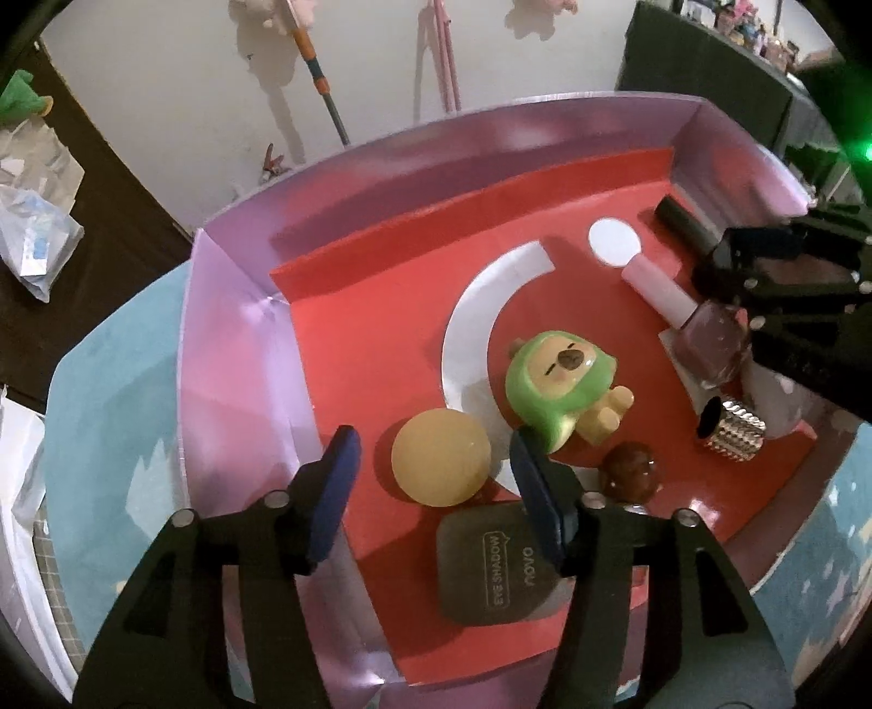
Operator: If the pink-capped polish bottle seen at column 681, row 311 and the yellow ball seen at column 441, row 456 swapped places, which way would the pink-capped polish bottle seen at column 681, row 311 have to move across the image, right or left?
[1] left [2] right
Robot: 1
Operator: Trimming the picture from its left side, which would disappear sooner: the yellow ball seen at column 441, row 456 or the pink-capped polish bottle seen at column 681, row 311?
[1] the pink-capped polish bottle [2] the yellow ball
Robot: 2
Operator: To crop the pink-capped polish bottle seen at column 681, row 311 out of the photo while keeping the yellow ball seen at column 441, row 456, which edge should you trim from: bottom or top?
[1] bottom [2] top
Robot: 2
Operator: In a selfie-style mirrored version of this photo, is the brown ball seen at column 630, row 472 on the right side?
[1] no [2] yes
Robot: 1
